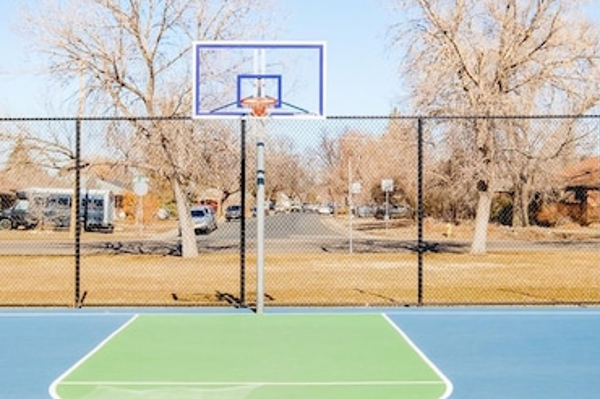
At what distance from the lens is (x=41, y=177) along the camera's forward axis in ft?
95.7

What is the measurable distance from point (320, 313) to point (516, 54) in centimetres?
1787

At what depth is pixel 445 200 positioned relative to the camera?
47.0 metres

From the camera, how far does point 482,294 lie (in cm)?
1723

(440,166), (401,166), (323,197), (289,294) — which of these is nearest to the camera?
(289,294)

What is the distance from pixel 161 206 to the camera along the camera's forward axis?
69.2 m

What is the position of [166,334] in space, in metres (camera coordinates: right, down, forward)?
(-1.85, 1.88, 11.93)

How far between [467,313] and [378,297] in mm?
2621

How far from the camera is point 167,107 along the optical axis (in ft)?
85.9

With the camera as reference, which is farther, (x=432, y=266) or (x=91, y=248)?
(x=91, y=248)

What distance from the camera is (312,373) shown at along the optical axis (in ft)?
30.5

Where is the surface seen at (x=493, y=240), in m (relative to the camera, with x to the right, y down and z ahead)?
(8.87, 1.90, 40.05)

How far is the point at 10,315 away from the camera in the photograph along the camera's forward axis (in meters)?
13.9

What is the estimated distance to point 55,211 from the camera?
4935 centimetres

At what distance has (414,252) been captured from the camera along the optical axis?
31.5 meters

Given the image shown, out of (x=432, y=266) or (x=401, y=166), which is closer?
(x=432, y=266)

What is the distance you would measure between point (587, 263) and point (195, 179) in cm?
1204

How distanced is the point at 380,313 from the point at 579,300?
13.4 ft

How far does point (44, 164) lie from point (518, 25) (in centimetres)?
1623

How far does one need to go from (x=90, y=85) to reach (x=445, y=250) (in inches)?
577

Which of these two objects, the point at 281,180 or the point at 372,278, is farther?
the point at 281,180

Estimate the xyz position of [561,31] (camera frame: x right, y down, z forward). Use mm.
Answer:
(8727, -5599, 29223)

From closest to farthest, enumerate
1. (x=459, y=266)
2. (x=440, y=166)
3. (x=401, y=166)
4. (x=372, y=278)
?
(x=372, y=278) < (x=459, y=266) < (x=440, y=166) < (x=401, y=166)
